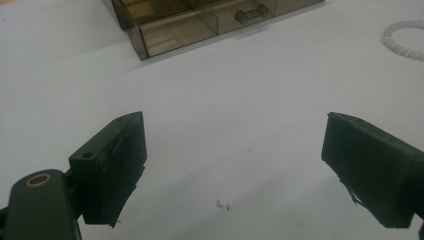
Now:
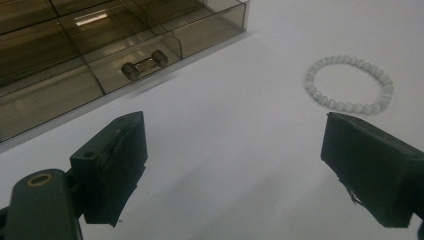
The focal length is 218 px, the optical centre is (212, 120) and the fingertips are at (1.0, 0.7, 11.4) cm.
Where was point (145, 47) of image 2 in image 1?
[254, 0]
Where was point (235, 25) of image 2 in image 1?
out of view
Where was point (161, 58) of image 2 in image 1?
[264, 10]
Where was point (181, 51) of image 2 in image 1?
[275, 10]
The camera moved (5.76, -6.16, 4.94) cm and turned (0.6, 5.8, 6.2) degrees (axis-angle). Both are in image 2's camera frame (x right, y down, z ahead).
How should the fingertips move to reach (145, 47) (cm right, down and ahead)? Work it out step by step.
Match in image 1: (254, 0)
Lens distortion: small
Without the rotation = (254, 0) rotated by (-0.6, -5.8, -6.2) degrees = (219, 2)
Parallax in x = 219 - 145 = 74 px
Pixels from centre = 219 - 212 = 7 px
Depth = (focal length · move right - pixels from centre · move ahead) / parallax = (218 · 5.76 - 7 · 4.94) / 74 = (1255.68 - 34.58) / 74 = 1221.1 / 74 = 16.5 cm
Right of the camera = (x - centre x) · depth / focal length = (145 - 212) · 16.5 / 218 = -5.1 cm
Down from the camera = (y - centre y) · depth / focal length = (47 - 120) · 16.5 / 218 = -5.5 cm
From the fingertips = (right, down, depth) - fingertips = (-5.1, -5.5, 16.5) - (1.0, 0.7, 11.4) = (-6.1, -6.2, 5.1) cm
Between the fingers? no
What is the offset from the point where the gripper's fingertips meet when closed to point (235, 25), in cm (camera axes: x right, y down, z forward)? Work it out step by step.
Match in image 1: out of view, so can't triangulate
Depth ≈ 20.8 cm
Right of the camera = (x - centre x) · depth / focal length = (235 - 212) · 20.8 / 218 = 2.2 cm
Down from the camera = (y - centre y) · depth / focal length = (25 - 120) · 20.8 / 218 = -9.1 cm
From the fingertips = (right, down, depth) - fingertips = (2.2, -9.1, 20.8) - (1.0, 0.7, 11.4) = (1.2, -9.8, 9.4) cm
Between the fingers? no
